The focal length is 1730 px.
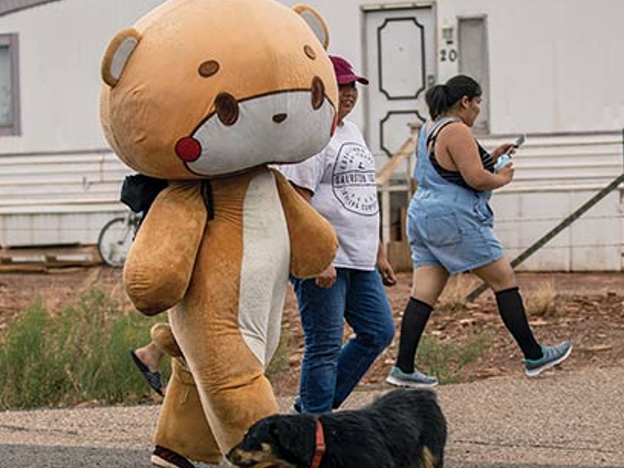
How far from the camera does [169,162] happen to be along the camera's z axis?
21.9ft

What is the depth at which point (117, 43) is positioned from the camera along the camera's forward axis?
6.73 meters

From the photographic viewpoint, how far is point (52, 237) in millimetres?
22422

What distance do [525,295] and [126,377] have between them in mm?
4822

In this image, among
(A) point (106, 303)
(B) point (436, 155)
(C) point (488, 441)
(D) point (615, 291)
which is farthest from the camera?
(D) point (615, 291)

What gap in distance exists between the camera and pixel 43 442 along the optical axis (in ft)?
26.9

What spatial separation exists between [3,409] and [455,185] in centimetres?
312

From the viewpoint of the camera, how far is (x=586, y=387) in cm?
963

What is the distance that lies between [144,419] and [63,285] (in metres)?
10.0

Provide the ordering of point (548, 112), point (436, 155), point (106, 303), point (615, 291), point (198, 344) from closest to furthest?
point (198, 344) → point (436, 155) → point (106, 303) → point (615, 291) → point (548, 112)

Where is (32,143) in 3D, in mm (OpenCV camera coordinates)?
(-3651, -1191, 22524)

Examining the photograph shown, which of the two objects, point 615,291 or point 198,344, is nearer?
point 198,344

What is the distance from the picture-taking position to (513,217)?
20786mm

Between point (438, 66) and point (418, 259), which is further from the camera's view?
point (438, 66)

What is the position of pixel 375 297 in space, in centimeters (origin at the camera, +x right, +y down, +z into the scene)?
(29, 29, 785)

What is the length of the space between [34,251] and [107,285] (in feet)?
21.9

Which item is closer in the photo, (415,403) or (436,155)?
(415,403)

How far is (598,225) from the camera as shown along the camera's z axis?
2049 cm

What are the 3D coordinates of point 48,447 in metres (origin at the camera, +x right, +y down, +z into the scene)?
(-1.23, 0.99, 8.03)

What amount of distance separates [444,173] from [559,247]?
451 inches

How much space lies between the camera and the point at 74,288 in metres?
17.6

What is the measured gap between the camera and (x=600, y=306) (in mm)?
14227

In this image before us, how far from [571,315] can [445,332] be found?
1245 millimetres
